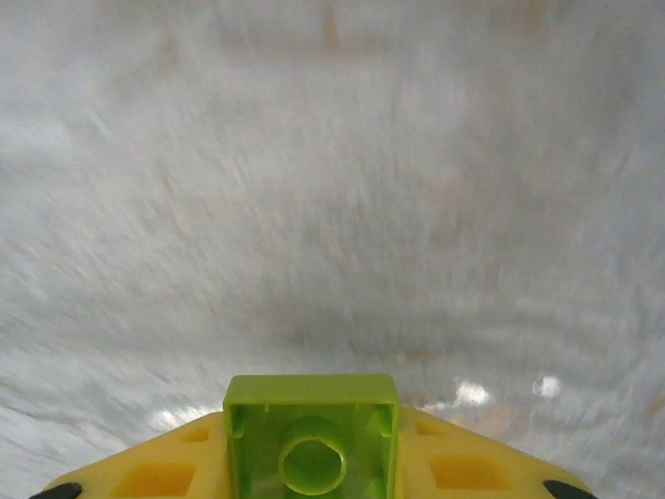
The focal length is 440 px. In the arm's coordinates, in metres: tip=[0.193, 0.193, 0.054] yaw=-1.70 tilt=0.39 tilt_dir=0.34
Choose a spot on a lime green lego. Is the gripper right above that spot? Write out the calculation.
Lime green lego: at (311, 437)
Where the gripper would land: (311, 435)
Error right in the picture ≈ 0.003 m
Error up in the picture ≈ 0.007 m
Picture right, in the arm's axes = (cos(yaw), sin(yaw)) = (cos(-1.70), sin(-1.70)) = (-0.129, -0.992)
Picture up, in the arm's axes = (-sin(yaw), cos(yaw)) = (0.992, -0.129)
Move = error right * picture right + error up * picture up = 0.003 * (-0.129, -0.992) + 0.007 * (0.992, -0.129) = (0.007, -0.004) m
Target = tip + move = (0.193, 0.193) + (0.007, -0.004) = (0.200, 0.189) m
Distance to move = sqrt(0.007^2 + (-0.004)^2) = 0.008 m
Lined up (within 0.02 m)? 0.008 < 0.02, so yes
